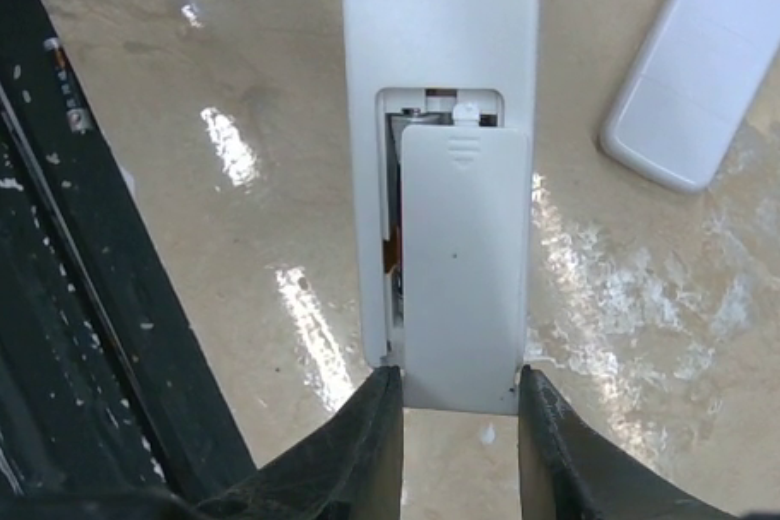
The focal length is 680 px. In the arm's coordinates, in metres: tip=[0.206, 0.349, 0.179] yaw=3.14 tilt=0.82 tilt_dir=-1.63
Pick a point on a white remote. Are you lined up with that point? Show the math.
White remote: at (715, 38)
Going straight down, the gripper lands at: (462, 382)
Offset right in the image ~ 0.116 m
Offset up in the image ~ 0.122 m
Image right, in the arm's axes = (cos(yaw), sin(yaw)) = (cos(3.14), sin(3.14)) = (-1.000, 0.002)
Image up, in the arm's axes = (-sin(yaw), cos(yaw)) = (-0.002, -1.000)
Move = offset right * image right + offset up * image up = 0.116 * (-1.000, 0.002) + 0.122 * (-0.002, -1.000) = (-0.116, -0.122) m
New position = tip + move = (0.206, 0.349) + (-0.116, -0.122) = (0.090, 0.227) m
Length of the move = sqrt((-0.116)**2 + (-0.122)**2) = 0.168 m
Lined up (within 0.02 m)? 0.168 >= 0.02, so no
